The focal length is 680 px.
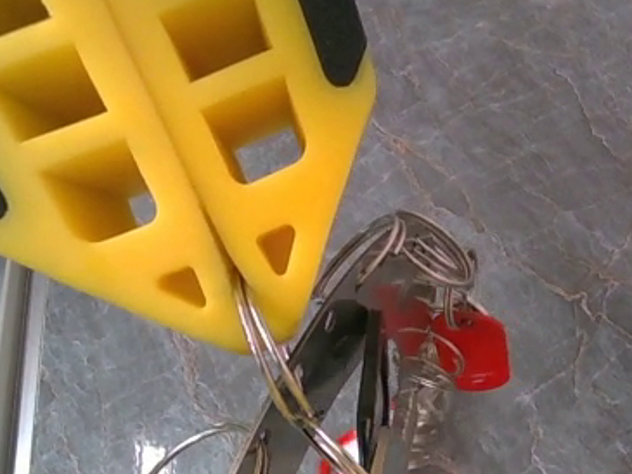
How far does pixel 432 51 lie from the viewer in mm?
395

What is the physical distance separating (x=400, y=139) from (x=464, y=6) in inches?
4.61

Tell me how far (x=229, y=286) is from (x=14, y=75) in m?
0.034

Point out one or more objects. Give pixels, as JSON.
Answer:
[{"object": "red tag", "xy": [468, 350]}, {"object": "keys", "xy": [338, 358]}]

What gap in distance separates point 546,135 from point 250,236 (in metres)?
0.289

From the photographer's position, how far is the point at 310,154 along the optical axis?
0.084 metres

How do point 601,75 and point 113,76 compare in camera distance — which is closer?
point 113,76

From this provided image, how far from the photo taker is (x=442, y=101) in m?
0.369

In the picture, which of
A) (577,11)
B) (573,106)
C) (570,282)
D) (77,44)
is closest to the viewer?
(77,44)

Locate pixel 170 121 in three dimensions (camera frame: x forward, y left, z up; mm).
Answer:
(80, 17, 13)

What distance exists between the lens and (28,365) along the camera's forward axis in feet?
1.045

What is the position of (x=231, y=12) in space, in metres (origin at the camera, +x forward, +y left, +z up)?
(0.081, 0.010, 0.026)

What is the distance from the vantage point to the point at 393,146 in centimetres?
35.6

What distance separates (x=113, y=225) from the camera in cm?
9.6

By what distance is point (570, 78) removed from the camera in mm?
360

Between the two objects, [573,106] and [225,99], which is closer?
[225,99]

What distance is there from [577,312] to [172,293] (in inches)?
9.16

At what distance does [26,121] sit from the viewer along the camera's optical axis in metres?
0.082
